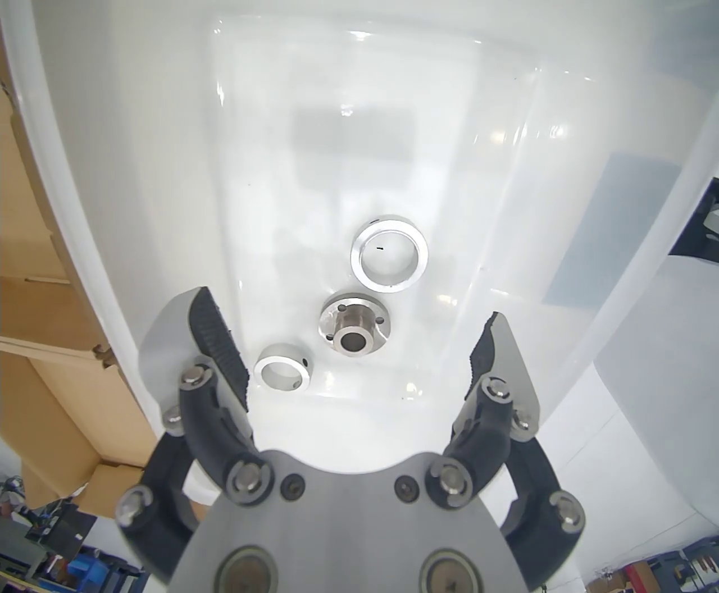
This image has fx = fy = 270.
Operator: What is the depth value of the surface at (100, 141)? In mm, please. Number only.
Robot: 136
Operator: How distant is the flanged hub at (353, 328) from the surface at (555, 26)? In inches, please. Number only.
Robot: 7.8
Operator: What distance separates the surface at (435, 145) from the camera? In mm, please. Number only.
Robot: 149
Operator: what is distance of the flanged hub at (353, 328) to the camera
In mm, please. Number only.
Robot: 187
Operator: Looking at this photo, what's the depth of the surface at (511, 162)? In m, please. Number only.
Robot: 0.151
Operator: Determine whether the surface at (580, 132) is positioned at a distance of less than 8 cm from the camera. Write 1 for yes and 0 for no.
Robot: 0
